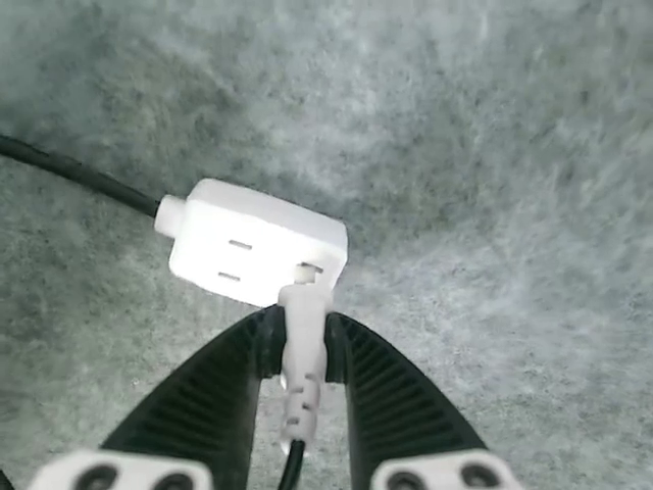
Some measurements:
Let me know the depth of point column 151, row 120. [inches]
~4.8 in

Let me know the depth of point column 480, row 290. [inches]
~5.9 in

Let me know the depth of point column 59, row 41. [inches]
~4.4 in

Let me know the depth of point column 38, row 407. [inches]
~7.4 in

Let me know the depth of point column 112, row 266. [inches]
~5.8 in

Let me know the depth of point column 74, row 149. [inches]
~5.0 in

